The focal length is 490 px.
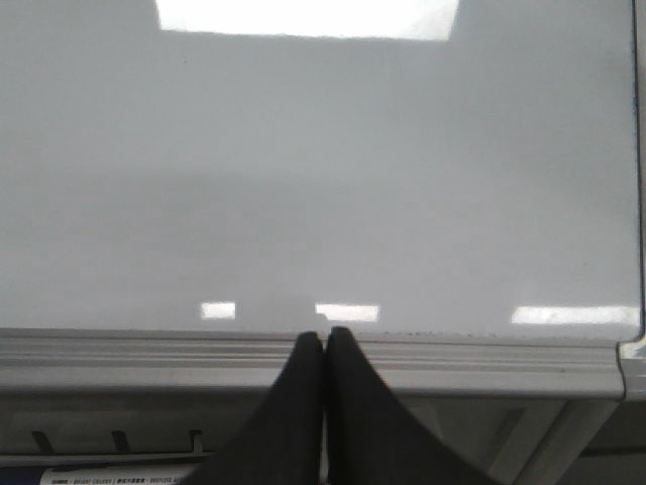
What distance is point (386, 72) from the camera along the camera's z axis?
0.188 metres

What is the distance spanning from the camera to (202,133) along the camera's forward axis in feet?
0.582

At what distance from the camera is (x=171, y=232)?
17.3cm

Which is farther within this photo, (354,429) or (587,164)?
(587,164)

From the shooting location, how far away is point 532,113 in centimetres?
19.4

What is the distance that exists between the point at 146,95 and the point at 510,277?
14.8cm

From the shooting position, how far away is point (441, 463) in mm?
65

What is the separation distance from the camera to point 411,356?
6.85 inches

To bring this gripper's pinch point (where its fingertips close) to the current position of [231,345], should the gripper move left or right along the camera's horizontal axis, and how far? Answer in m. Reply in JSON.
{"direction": "left", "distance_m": 0.032}

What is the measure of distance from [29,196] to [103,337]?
0.054m

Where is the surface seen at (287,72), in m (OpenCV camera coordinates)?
(-0.015, -0.059, 0.183)

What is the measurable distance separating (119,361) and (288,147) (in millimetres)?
92

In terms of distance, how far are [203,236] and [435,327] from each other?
89mm

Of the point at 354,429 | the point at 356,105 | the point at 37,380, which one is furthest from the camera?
the point at 356,105

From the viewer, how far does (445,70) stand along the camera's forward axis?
0.625ft

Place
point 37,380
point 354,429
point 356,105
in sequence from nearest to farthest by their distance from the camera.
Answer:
point 354,429 → point 37,380 → point 356,105

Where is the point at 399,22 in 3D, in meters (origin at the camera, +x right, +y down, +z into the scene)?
(0.028, -0.080, 0.190)

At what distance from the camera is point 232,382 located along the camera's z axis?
0.540 feet

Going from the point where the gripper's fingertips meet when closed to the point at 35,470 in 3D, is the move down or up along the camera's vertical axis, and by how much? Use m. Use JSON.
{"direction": "down", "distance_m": 0.092}

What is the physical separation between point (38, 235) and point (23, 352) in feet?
0.125

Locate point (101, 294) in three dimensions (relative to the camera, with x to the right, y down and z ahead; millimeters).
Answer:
(-76, 21, 167)

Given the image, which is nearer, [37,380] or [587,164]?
[37,380]

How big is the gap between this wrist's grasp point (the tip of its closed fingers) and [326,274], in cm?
6.3

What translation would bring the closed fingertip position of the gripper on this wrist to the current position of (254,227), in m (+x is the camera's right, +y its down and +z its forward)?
(-0.027, -0.033, 0.060)

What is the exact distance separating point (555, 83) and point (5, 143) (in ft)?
0.664

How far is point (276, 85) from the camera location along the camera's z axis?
0.182 metres
